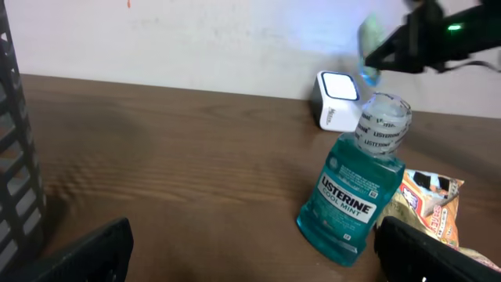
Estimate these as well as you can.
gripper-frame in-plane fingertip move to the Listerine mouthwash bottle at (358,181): right: 9 cm and down: 6 cm
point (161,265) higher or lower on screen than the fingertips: lower
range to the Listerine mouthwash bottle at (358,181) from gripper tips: 16 cm
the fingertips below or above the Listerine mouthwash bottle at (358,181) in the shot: below
